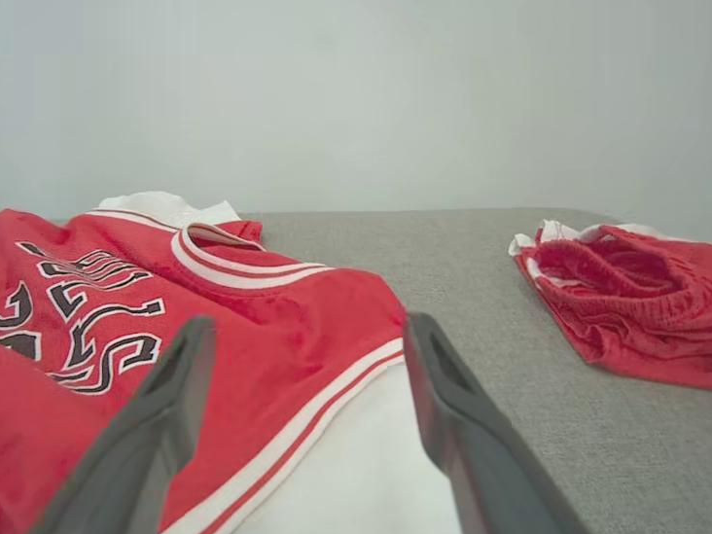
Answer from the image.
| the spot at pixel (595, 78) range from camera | 62.4 centimeters |
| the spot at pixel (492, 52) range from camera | 60.4 centimeters |
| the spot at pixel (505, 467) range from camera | 7.1 centimeters |
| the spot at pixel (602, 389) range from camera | 25.2 centimeters |
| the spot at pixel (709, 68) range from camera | 62.7 centimeters |
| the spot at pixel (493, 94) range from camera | 62.4 centimeters |
